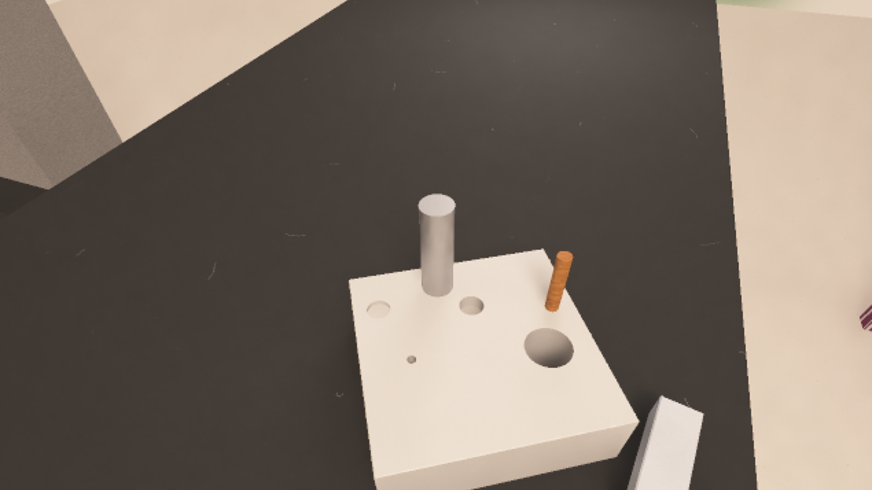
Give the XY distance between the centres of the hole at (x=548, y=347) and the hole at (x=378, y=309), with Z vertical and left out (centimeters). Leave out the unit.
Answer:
10.3
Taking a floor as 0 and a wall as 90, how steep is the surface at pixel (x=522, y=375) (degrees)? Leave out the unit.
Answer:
0
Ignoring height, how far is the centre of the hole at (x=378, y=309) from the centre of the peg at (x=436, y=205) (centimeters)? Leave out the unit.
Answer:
4.1
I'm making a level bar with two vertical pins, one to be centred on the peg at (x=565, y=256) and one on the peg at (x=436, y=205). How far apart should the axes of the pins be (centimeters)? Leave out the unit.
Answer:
7.2
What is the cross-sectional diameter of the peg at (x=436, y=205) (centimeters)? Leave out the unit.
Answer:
2.0
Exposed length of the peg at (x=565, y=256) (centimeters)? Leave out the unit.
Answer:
4.2
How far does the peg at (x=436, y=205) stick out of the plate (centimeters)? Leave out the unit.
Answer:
6.3
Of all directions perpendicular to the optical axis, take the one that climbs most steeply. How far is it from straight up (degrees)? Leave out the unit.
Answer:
42
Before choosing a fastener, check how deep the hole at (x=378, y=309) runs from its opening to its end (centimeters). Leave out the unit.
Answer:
0.3
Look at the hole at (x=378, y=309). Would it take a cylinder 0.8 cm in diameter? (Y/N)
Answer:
Y
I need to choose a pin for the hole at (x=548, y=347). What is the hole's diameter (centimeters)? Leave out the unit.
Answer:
2.8
